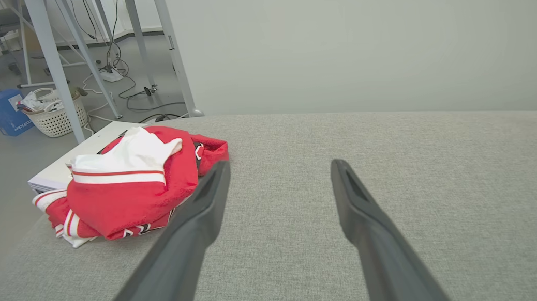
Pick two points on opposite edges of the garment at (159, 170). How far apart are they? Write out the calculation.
Actual span ≈ 21.9 cm
Edges: (52, 225), (220, 140)
Span in pixels = sqrt((220 - 52)^2 + (225 - 140)^2) = 188 px
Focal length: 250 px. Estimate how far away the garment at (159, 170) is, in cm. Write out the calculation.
Distance = focal length * actual span / span in pixels = 250 * 21.9 / 188 = 29.1 cm
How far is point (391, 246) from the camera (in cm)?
6.6
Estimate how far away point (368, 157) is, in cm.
32.7
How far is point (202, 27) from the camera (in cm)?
60.3
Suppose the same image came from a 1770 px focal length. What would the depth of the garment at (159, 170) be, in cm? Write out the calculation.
Distance = focal length * actual span / span in pixels = 1770 * 21.9 / 188 = 206.2 cm
